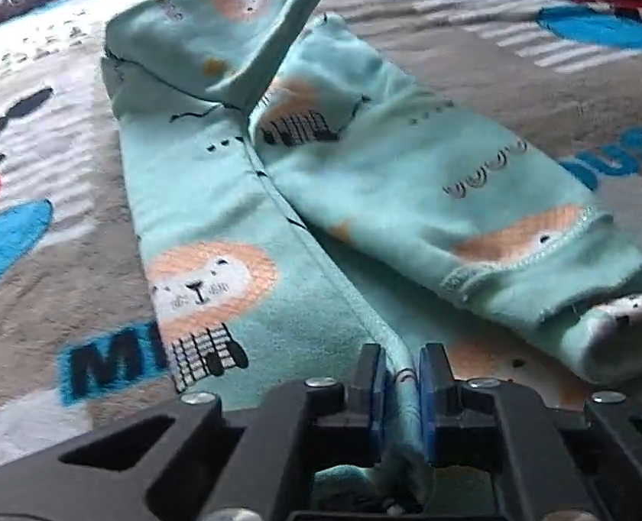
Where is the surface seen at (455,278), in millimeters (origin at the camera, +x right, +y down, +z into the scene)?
(43, 6, 180)

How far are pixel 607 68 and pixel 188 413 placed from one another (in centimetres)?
35.1

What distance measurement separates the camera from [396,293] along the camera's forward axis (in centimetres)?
20.2

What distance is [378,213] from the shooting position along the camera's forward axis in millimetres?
216

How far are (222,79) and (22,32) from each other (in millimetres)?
789

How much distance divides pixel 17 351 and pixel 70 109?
11.12 inches

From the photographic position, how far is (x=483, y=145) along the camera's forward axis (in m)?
0.236

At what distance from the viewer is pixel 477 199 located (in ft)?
0.698

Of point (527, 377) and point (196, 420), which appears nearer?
point (196, 420)

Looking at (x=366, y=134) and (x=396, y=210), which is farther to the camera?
(x=366, y=134)

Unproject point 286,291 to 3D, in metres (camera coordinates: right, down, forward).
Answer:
(-0.011, 0.010, 0.183)

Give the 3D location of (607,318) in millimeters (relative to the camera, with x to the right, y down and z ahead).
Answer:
(80, 17, 146)

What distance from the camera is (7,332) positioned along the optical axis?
0.227 m

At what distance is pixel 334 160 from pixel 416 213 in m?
0.066

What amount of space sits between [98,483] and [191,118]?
0.255 m

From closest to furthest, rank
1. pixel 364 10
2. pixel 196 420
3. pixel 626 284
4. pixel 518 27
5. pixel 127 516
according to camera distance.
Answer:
1. pixel 127 516
2. pixel 196 420
3. pixel 626 284
4. pixel 518 27
5. pixel 364 10

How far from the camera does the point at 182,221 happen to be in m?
0.229

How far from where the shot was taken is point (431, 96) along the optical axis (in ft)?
0.923

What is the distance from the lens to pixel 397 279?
20.6 cm

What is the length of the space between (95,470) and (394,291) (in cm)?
14.6

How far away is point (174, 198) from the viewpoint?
9.62 inches

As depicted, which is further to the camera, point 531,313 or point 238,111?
point 238,111

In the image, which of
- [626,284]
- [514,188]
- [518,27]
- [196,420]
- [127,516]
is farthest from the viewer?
[518,27]
